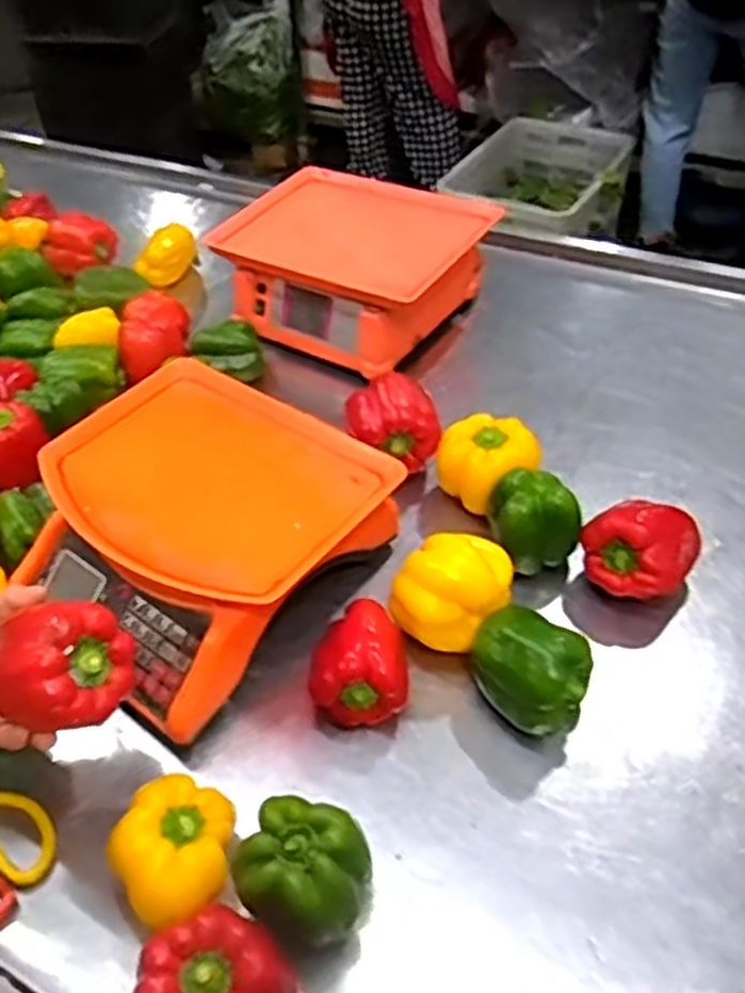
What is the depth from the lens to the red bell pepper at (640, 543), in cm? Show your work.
Opposite edges: (580, 543), (702, 543)
Real span across the view ≈ 10.9 cm
Span in the image = 702 - 580 = 122 px
Focal length ≈ 830 px
Depth = focal length × real span / span in the image = 830 × 10.9 / 122 = 74.2 cm
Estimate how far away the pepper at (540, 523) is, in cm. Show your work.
Opposite edges: (532, 469), (532, 576)
Real span across the view ≈ 9.9 cm
Span in the image = 576 - 469 = 107 px
Depth = focal length × real span / span in the image = 830 × 9.9 / 107 = 76.8 cm
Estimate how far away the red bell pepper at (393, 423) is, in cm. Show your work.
Opposite edges: (351, 394), (436, 450)
Real span across the view ≈ 10.6 cm
Span in the image = √((436 - 351)² + (450 - 394)²) = 102 px
Depth = focal length × real span / span in the image = 830 × 10.6 / 102 = 86.3 cm
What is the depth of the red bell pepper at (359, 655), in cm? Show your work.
Opposite edges: (361, 598), (360, 728)
Real span across the view ≈ 10.8 cm
Span in the image = √((361 - 360)² + (728 - 598)²) = 130 px
Depth = focal length × real span / span in the image = 830 × 10.8 / 130 = 69.0 cm
